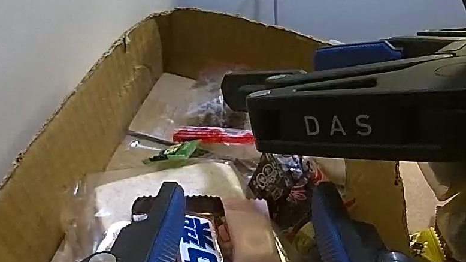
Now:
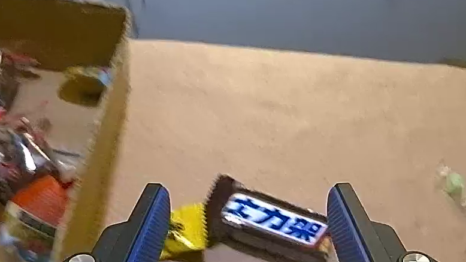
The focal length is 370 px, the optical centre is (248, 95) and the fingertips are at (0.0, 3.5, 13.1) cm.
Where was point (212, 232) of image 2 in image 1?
[441, 250]
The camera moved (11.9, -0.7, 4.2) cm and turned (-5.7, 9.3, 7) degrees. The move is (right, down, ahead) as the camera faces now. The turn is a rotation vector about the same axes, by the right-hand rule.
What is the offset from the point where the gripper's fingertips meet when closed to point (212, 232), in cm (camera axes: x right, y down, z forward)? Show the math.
In image 1: (441, 250)
Lens distortion: too large to triangulate
Depth by eye ~ 18.4 cm
Right of the camera ~ -1.9 cm
Down from the camera ~ 7.2 cm
From the fingertips = (right, down, depth) - fingertips = (-1.9, 7.2, 18.4) - (0.0, 3.5, 13.1) = (-1.9, 3.7, 5.3) cm
Between the fingers? no
